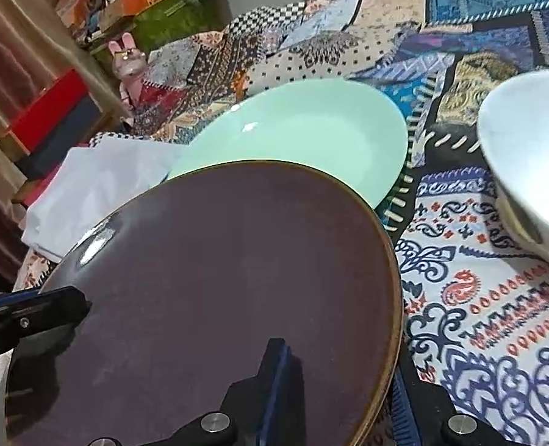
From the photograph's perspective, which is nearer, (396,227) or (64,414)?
(64,414)

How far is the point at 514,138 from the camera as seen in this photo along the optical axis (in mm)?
155

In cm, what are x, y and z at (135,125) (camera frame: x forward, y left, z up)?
(90.7, 36.1, 25.3)

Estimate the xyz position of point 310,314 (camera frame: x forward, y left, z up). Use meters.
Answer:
(0.132, -0.012, -0.033)

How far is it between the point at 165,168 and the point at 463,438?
1.982ft

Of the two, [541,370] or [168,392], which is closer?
[541,370]

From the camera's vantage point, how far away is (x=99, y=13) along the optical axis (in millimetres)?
1344

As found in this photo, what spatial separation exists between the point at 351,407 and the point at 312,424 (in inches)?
0.52

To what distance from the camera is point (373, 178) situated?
21.9 centimetres

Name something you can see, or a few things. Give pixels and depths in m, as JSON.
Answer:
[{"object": "patterned patchwork cloth", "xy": [527, 357], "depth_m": 0.111}]

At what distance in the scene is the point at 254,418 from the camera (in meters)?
0.078

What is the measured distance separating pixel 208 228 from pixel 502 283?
0.138m

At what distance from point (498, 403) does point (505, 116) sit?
0.436 ft

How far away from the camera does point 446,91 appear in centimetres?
23.8

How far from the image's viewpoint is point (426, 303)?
144mm

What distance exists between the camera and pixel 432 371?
0.414ft

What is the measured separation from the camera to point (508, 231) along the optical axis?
0.155m

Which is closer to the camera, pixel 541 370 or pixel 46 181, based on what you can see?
pixel 541 370
